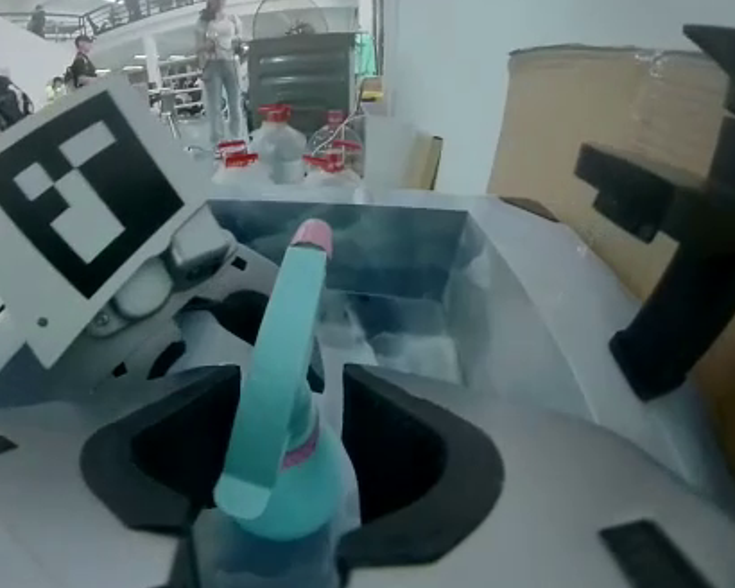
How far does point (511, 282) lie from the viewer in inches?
8.67

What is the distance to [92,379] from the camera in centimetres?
8.6

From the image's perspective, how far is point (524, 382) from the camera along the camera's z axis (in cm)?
19.7

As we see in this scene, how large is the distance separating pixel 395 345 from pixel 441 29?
1.03m

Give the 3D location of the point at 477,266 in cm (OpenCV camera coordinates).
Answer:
(11.2, -2.5, 27.6)

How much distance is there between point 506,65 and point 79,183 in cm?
67.1

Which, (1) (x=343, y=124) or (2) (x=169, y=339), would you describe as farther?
(1) (x=343, y=124)

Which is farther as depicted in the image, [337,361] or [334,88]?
[334,88]

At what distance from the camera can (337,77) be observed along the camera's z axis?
0.97 meters

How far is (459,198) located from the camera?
1.053ft

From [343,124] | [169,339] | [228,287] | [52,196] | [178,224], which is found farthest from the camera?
[343,124]

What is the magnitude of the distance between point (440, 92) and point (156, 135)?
1.02 meters

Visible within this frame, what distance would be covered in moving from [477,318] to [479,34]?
2.228 feet

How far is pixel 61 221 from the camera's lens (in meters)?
0.05

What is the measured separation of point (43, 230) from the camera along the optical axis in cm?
4.8

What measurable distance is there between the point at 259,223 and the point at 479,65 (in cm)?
65.9

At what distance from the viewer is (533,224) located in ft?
0.94

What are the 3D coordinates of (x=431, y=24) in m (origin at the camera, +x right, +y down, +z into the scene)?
(0.325, -1.004, 0.749)

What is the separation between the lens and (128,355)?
0.316ft

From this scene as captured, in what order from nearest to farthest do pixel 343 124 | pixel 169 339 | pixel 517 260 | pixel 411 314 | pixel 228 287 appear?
pixel 169 339 → pixel 228 287 → pixel 517 260 → pixel 411 314 → pixel 343 124

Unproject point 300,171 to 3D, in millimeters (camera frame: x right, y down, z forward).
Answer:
(-272, -519, 1036)

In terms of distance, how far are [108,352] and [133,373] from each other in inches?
0.64
